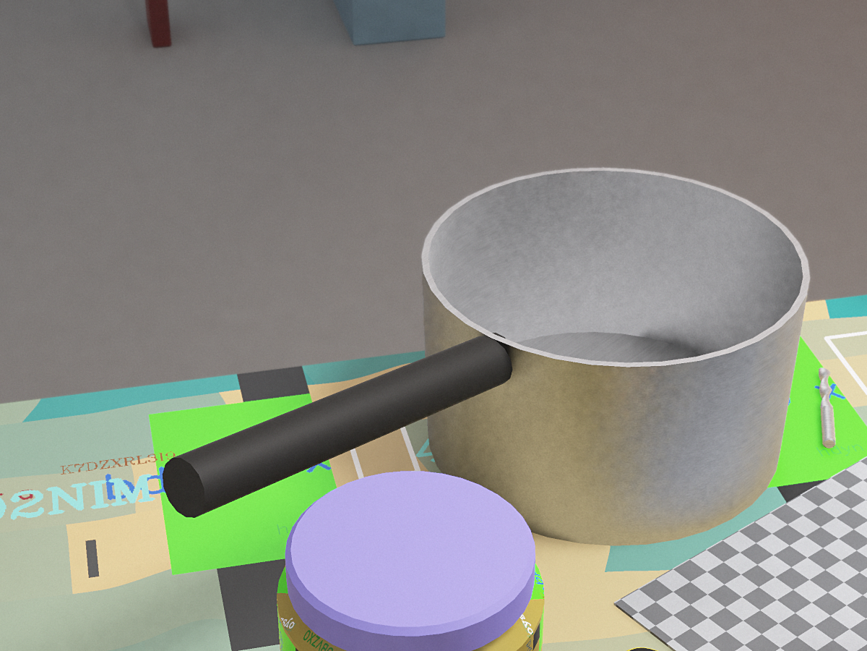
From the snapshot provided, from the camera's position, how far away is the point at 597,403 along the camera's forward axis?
0.70 metres

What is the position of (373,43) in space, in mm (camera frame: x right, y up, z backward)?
(-109, 511, -3116)

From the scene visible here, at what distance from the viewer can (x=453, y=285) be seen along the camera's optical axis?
0.81m

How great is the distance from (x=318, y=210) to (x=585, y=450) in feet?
6.30

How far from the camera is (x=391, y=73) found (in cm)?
301.7

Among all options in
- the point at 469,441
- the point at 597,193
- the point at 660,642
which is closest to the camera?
the point at 660,642

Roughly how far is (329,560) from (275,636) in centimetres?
14.7

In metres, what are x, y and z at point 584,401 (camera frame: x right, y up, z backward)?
(0.061, -0.031, -0.700)

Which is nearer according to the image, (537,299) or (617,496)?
(617,496)

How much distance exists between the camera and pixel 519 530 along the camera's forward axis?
0.57 m

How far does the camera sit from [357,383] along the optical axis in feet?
2.77

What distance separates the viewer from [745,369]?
0.71m

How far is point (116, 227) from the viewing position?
2.56 metres

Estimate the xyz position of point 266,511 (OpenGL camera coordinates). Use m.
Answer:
(-0.074, -0.082, -0.761)

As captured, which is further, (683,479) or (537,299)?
(537,299)

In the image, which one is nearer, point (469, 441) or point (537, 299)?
point (469, 441)

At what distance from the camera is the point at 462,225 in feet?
2.64

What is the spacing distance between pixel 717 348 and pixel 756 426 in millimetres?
117

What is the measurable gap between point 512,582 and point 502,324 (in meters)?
0.32

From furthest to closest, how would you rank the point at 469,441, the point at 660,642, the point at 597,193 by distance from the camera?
1. the point at 597,193
2. the point at 469,441
3. the point at 660,642

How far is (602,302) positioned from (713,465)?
0.517ft

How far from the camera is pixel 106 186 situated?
105.05 inches

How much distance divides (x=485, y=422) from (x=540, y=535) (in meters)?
0.06
